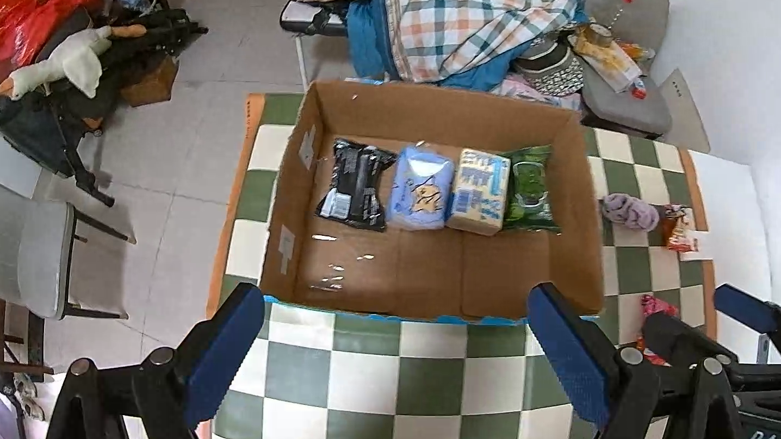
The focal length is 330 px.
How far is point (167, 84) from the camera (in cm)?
131.1
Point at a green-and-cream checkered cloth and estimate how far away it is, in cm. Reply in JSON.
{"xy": [391, 390], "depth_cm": 33.5}
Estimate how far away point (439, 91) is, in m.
0.36
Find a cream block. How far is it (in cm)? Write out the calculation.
Pixel: (479, 188)
Opposite edges: (472, 232), (487, 152)
Span in the image = √((487 − 472)² + (232 − 152)²) = 81 px
Real span ≈ 9.9 cm
Depth = focal length × real span ÷ span in the image = 330 × 9.9 ÷ 81 = 40.3 cm
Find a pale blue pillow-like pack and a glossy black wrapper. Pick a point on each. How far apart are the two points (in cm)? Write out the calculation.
Pale blue pillow-like pack: pixel (422, 186), depth ≈ 40.3 cm
Glossy black wrapper: pixel (353, 184), depth ≈ 39.7 cm
Difference in the image plane ≈ 8.2 cm
Depth difference = 40.3 − 39.7 = 0.6 cm
Distance = √(difference in the image plane² + depth difference²) = √(8.2² + 0.6²) = 8.2 cm
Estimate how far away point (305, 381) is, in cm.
33.4
